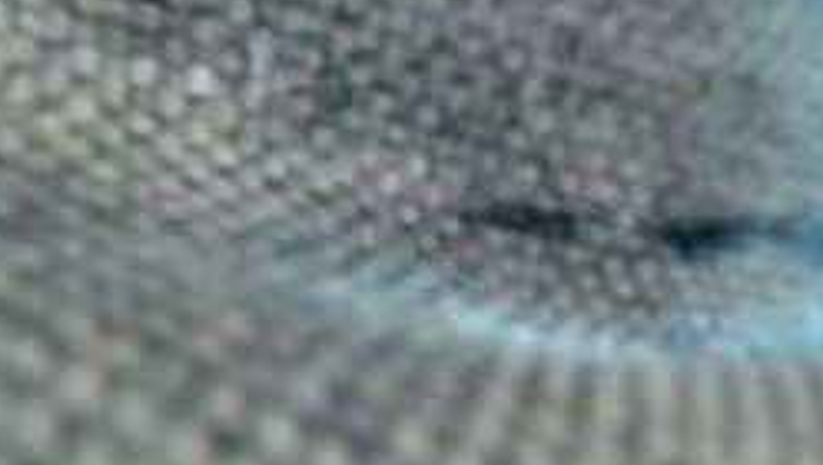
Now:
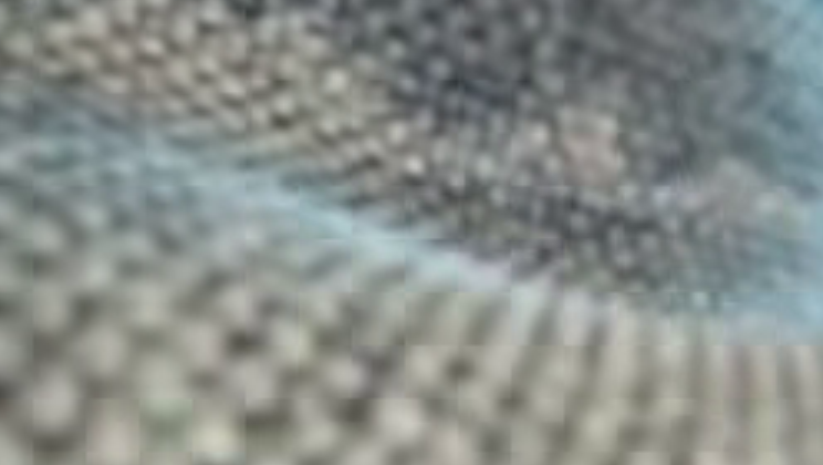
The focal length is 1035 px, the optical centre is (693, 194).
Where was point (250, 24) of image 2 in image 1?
moved
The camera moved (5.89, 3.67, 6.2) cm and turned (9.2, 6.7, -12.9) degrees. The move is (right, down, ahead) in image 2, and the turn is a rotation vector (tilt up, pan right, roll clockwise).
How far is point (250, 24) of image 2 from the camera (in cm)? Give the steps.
In image 1: it moved, so can't triangulate
Estimated depth ≈ 7.0 cm
